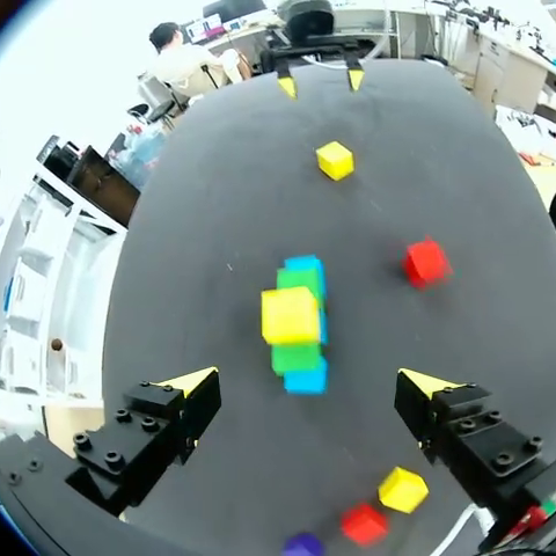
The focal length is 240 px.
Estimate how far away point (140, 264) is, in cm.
31.2
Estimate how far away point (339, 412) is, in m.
0.202
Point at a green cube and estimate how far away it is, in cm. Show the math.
Position in the image: (291, 358)
Edge pixels: (271, 360), (320, 358)
Apparent span = sqrt((320 - 271)^2 + (360 - 358)^2) = 49 px
Physical span: about 3.5 cm
Depth = focal length * physical span / apparent span = 240 * 3.5 / 49 = 17.1 cm
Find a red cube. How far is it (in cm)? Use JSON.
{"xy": [425, 265], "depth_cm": 20.0}
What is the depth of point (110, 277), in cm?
115.1
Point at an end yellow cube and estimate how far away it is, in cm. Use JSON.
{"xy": [335, 156], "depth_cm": 26.1}
